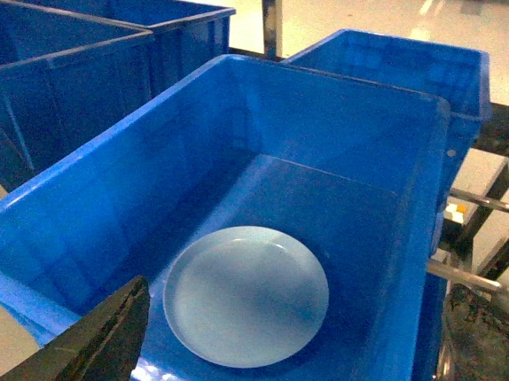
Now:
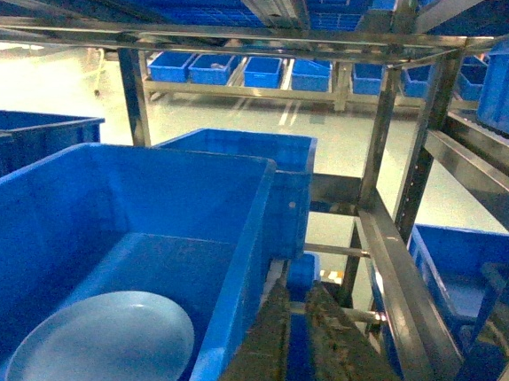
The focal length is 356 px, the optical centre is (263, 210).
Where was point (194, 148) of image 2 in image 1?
[332, 55]
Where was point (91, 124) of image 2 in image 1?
[222, 16]
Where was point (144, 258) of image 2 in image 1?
[276, 187]
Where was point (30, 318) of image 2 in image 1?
[176, 236]
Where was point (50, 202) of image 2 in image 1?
[194, 122]
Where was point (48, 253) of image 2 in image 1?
[189, 172]
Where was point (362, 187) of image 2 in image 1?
out of view
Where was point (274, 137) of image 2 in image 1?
[430, 48]
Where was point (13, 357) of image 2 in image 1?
[168, 278]
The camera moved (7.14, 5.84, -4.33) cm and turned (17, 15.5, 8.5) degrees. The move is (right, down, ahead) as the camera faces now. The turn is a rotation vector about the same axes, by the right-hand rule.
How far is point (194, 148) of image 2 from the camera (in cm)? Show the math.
Same point in image 1: (332, 55)
Lens distortion: small
Without the rotation = (332, 55) rotated by (-17, -15.5, -8.5) degrees = (219, 169)
Shift in x = 219 - 194 = 25 px
Pixels from centre = 219 - 263 = -44 px
Depth = (focal length * move right - pixels from centre * move ahead) / shift = (356 * 7.14 - (-44) * (-4.33)) / 25 = (2541.84 - 190.52) / 25 = 2351.32 / 25 = 94.1 cm
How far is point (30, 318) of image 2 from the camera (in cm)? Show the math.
Same point in image 1: (176, 236)
Lens distortion: small
Without the rotation = (176, 236) rotated by (-17, -15.5, -8.5) degrees = (66, 382)
Shift in y = 382 - 318 = 64 px
Pixels from centre = 382 - 210 = 172 px
Depth = (focal length * move down - pixels from centre * move ahead) / shift = (356 * 5.84 - 172 * (-4.33)) / 64 = (2079.04 - (-744.76)) / 64 = 2823.8 / 64 = 44.1 cm
